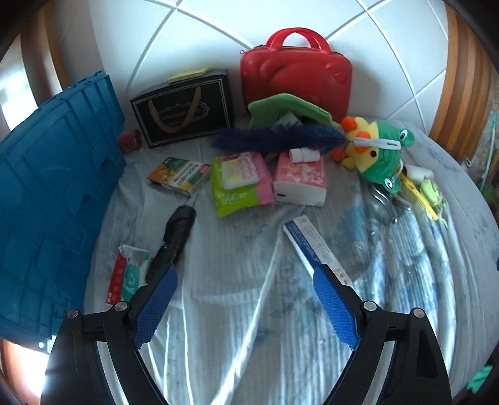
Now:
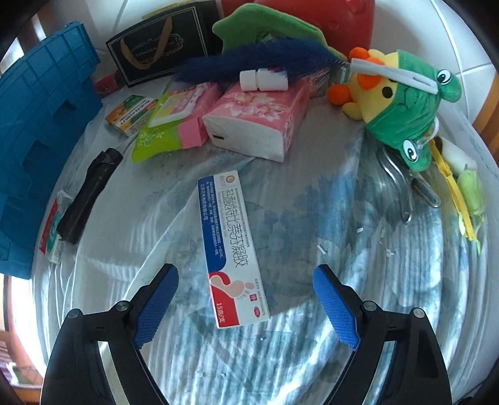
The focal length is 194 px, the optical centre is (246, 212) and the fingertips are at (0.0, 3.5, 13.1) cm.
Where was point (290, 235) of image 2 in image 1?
[341, 245]
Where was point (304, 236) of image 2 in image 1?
[347, 243]
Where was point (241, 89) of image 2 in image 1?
[291, 161]
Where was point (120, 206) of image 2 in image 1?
[215, 251]
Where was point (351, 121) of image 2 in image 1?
[348, 170]
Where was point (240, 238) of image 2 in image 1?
[323, 249]
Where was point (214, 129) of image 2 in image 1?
[280, 190]
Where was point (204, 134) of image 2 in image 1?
[273, 194]
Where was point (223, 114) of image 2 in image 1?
[289, 181]
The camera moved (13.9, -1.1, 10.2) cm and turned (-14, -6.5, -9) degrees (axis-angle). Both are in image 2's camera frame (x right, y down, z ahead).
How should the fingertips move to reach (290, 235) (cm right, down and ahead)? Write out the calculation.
Match in image 1: (341, 245)
Lens distortion: too large to triangulate
Depth: about 16.7 cm
Right of the camera: about 4.0 cm
Down from the camera: about 2.0 cm
From the fingertips = (right, down, depth) - fingertips = (4.0, 2.0, 16.7) - (0.0, 3.5, 13.1) = (4.0, -1.5, 3.6) cm
Is that point where the fingertips would close? no
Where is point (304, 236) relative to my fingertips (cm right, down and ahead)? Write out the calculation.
Match in image 1: (347, 243)
Lens distortion: too large to triangulate
Depth: about 16.4 cm
Right of the camera: about 5.1 cm
Down from the camera: about 2.1 cm
From the fingertips = (right, down, depth) - fingertips = (5.1, 2.1, 16.4) - (0.0, 3.5, 13.1) = (5.1, -1.4, 3.3) cm
Is that point where the fingertips would close? no
